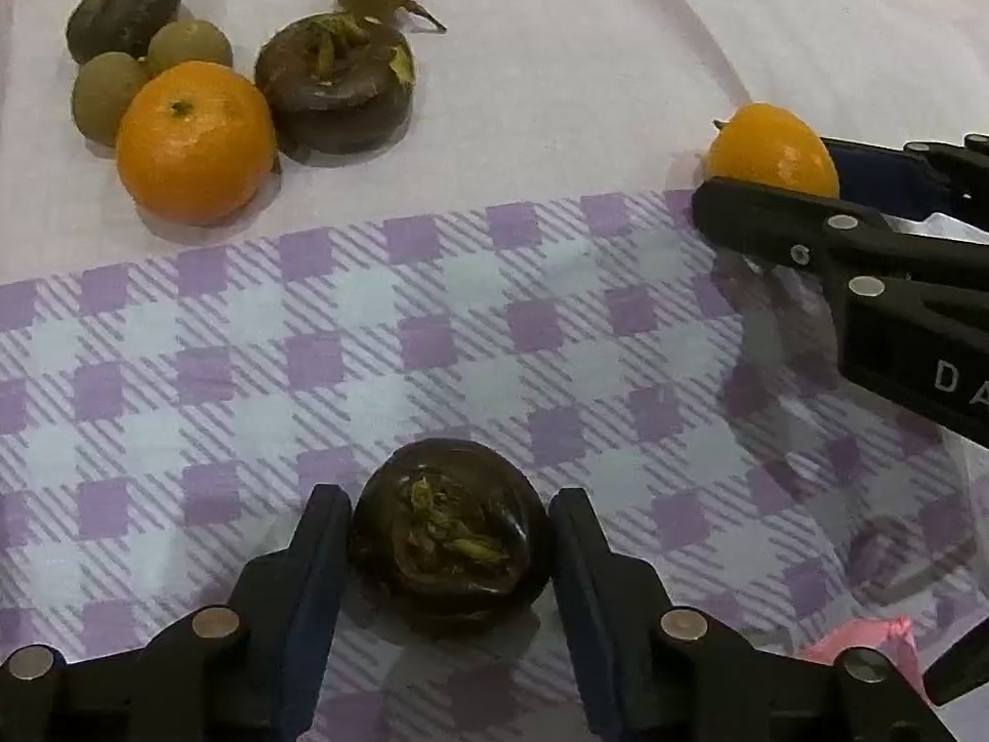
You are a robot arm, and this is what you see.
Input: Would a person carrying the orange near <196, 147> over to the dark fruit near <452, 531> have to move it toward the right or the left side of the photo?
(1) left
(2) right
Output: 2
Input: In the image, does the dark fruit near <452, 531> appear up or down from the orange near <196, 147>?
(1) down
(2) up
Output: 1
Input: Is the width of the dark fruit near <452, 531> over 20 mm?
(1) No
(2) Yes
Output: 2
